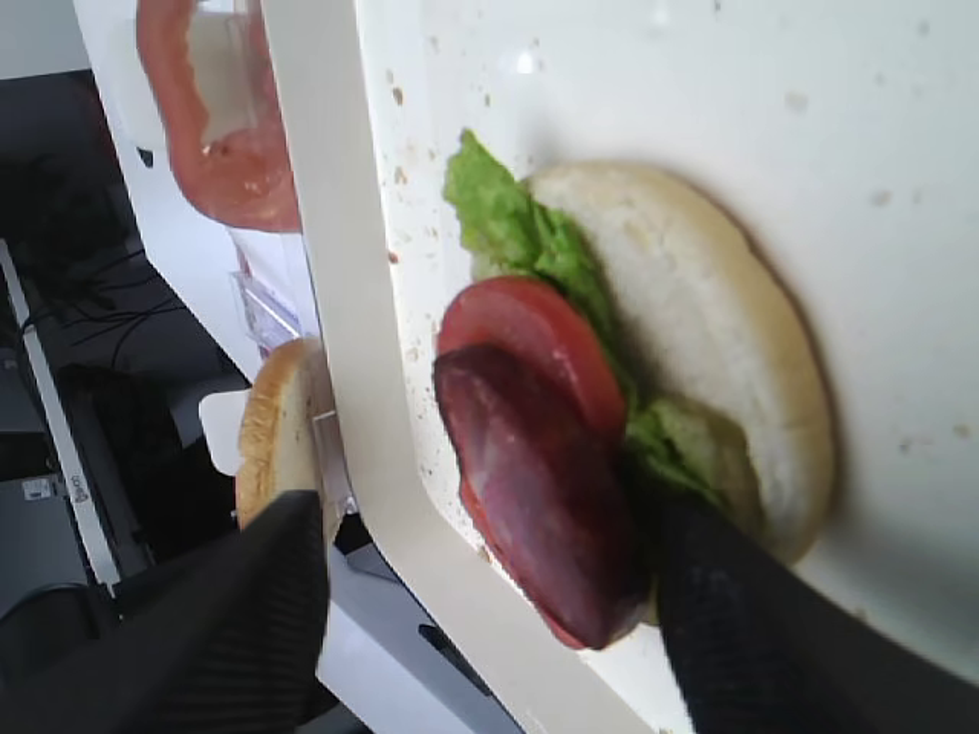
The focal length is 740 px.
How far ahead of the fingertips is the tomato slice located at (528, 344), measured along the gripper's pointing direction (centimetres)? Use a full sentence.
Only counting the approach direction, the tomato slice located at (528, 344) is forward of the fingertip plane by 2.0 cm.

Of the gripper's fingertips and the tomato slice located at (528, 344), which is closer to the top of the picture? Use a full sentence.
The tomato slice located at (528, 344) is nearer the top of the picture than the gripper's fingertips.

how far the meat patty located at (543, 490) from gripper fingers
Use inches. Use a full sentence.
The meat patty located at (543, 490) is located 0.5 in from the end effector's fingertips.

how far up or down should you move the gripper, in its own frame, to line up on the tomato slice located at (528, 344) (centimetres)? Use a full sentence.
The TCP, moving up or down in the end effector's frame to center on the tomato slice located at (528, 344), needs to go 2.7 cm up.

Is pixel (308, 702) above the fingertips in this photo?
No.

